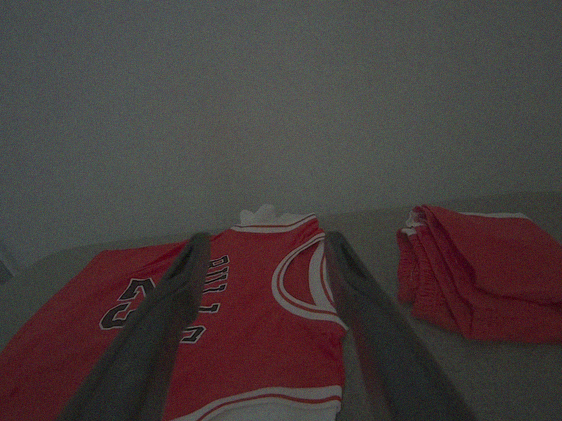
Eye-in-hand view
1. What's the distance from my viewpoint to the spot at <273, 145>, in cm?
58.8 cm
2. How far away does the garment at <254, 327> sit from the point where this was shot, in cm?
27.9 cm
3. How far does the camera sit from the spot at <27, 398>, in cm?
26.8 cm
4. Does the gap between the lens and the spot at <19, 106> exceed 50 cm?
yes
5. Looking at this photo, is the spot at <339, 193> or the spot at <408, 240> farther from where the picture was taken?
the spot at <339, 193>
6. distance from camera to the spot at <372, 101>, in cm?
52.0 cm
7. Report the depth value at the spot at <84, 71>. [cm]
58.2 cm
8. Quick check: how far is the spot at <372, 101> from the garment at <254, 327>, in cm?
43.9 cm
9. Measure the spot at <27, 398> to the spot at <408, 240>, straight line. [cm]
42.5 cm
